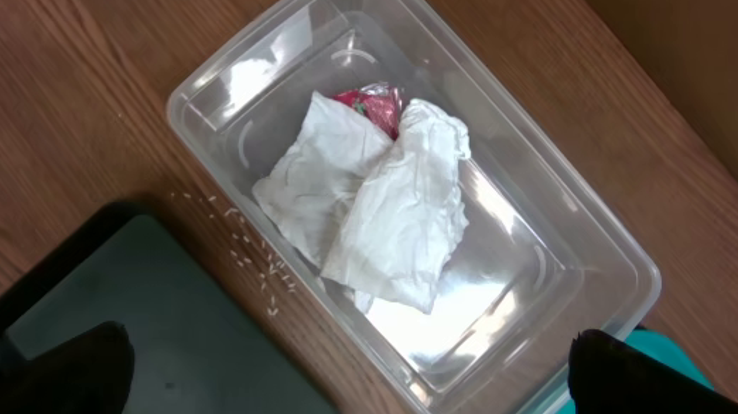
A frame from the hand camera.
> What distance is the small red wrapper scrap from the robot's fingertips?
About 31.1 centimetres
